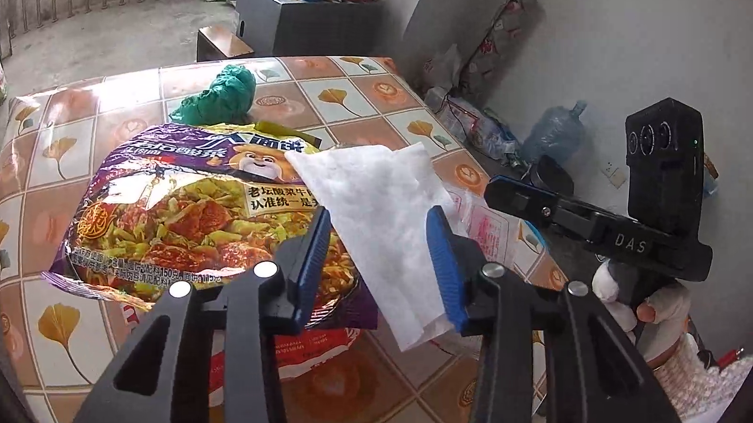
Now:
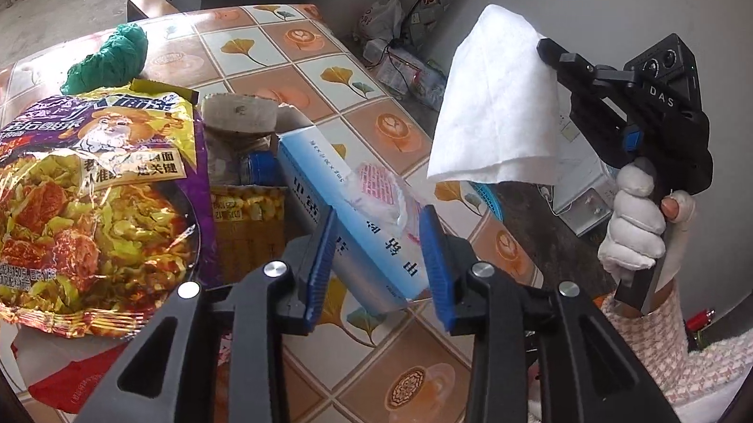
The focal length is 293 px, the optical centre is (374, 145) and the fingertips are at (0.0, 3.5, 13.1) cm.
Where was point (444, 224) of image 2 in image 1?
[510, 259]
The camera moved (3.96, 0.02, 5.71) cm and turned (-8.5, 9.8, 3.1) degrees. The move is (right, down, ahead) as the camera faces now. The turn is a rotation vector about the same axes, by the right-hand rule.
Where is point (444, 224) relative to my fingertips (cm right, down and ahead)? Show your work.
Match in image 1: (510, 259)
Lens distortion: too large to triangulate
Depth ≈ 28.4 cm
Right of the camera ≈ 7.1 cm
Down from the camera ≈ 8.0 cm
From the fingertips = (right, down, depth) − fingertips = (7.1, 8.0, 28.4) − (0.0, 3.5, 13.1) = (7.1, 4.5, 15.3) cm
Between the fingers? no
